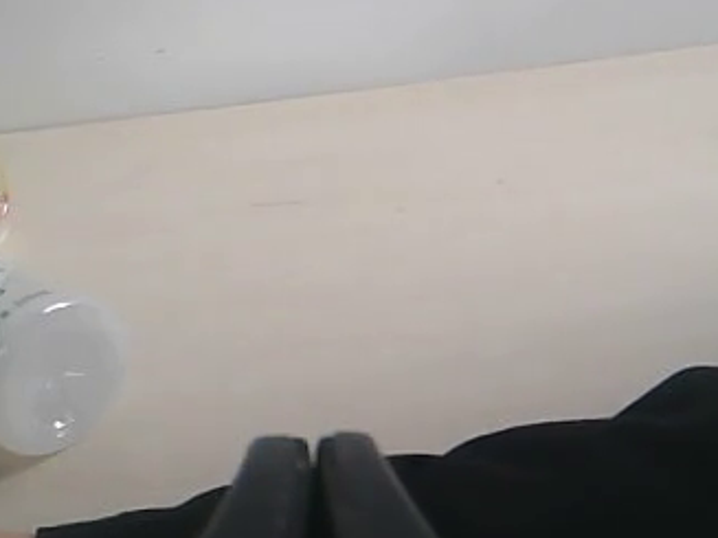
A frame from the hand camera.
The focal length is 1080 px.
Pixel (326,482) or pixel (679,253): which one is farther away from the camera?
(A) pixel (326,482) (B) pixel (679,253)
B

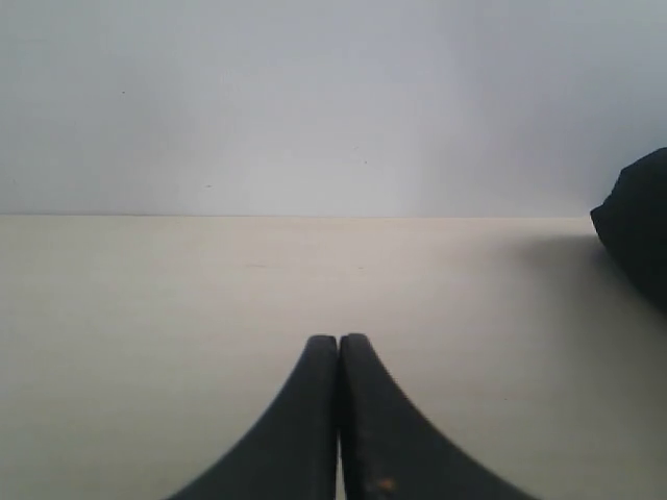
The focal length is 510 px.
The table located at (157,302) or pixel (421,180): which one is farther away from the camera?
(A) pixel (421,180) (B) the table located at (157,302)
A

